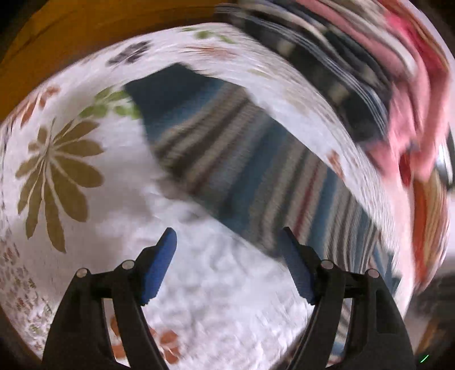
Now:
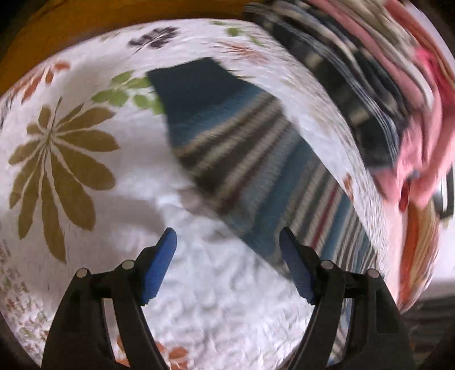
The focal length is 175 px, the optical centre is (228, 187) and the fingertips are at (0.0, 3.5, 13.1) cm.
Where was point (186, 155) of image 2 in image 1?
[161, 150]
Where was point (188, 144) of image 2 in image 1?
[161, 140]
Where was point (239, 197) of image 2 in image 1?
[211, 180]
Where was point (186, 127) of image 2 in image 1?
[159, 125]
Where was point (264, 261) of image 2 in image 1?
[242, 239]
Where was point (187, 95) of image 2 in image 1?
[159, 98]
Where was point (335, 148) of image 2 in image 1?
[316, 126]
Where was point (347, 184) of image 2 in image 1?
[333, 160]
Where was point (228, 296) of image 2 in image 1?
[210, 276]
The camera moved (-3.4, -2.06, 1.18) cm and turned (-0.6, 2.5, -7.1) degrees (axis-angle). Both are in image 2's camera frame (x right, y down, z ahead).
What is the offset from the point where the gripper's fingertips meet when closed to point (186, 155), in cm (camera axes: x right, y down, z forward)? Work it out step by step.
Match in image 1: (161, 150)
Lens distortion: too large to triangulate
Depth by eye ≈ 15.1 cm
Right of the camera = (x - centre x) × depth / focal length = (186 - 228) × 15.1 / 175 = -3.6 cm
Down from the camera = (y - centre y) × depth / focal length = (155 - 187) × 15.1 / 175 = -2.8 cm
Offset = (right, down, depth) - fingertips = (-3.6, -2.8, 15.1) - (0.0, 3.5, 13.1) = (-3.6, -6.3, 2.0) cm
Is that point where the fingertips would close? no
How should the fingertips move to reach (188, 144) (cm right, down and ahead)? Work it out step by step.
Match in image 1: (161, 140)
Lens distortion: too large to triangulate
Depth by eye ≈ 15.4 cm
Right of the camera ≈ -3.7 cm
Down from the camera ≈ -3.9 cm
Offset = (right, down, depth) - fingertips = (-3.7, -3.9, 15.4) - (0.0, 3.5, 13.1) = (-3.7, -7.4, 2.3) cm
Is that point where the fingertips would close? no
